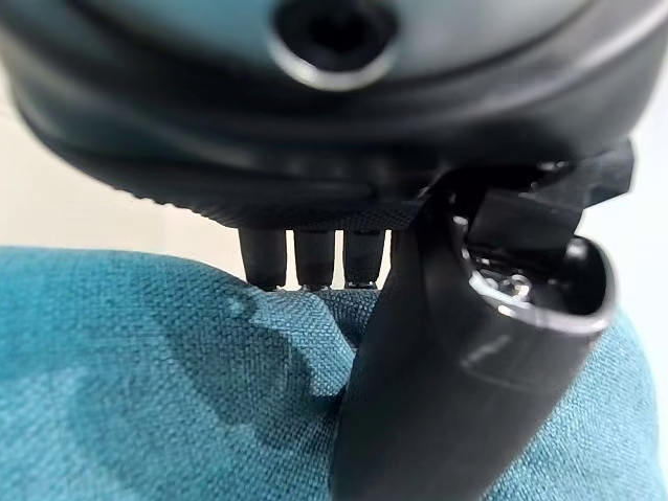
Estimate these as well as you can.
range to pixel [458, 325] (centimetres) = 5.9
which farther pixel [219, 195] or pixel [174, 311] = pixel [174, 311]
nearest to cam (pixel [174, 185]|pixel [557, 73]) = pixel [557, 73]
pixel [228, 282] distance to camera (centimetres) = 9.6
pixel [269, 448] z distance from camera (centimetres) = 8.6
